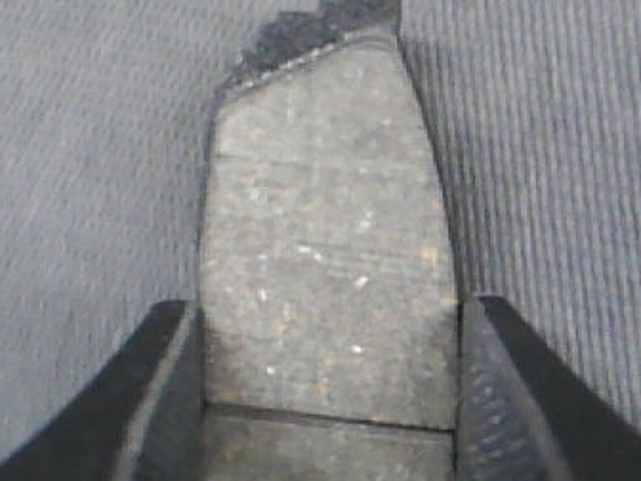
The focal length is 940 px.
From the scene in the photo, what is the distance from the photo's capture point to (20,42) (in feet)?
0.528

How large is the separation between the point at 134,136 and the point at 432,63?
0.167 ft

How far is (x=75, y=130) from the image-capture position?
0.159 metres

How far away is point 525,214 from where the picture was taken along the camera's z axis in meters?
0.141

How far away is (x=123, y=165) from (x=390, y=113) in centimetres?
5.6

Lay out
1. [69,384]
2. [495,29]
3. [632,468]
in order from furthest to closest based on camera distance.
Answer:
[69,384] > [495,29] > [632,468]

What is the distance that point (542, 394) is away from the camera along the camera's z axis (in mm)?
95

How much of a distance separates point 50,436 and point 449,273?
5.2 centimetres

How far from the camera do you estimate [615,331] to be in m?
0.139

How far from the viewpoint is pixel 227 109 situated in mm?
120

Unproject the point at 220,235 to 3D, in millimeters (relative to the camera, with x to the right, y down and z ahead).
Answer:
(-13, -1, 120)

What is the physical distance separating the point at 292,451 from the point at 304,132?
0.130ft

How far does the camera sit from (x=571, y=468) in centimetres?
8.1

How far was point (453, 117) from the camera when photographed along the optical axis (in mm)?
142

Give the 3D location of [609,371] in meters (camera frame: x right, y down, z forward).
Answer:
(0.041, 0.019, 0.139)

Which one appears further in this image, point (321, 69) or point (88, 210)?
point (88, 210)

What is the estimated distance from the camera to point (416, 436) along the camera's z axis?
12.1 cm

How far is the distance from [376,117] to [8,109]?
0.074 metres

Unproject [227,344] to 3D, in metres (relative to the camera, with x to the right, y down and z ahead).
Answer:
(-0.012, 0.013, 0.121)

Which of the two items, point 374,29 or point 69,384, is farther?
point 69,384

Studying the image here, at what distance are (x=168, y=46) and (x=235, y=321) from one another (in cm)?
5.6

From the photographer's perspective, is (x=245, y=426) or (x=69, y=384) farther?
(x=69, y=384)

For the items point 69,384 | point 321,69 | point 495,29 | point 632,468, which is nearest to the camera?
point 632,468
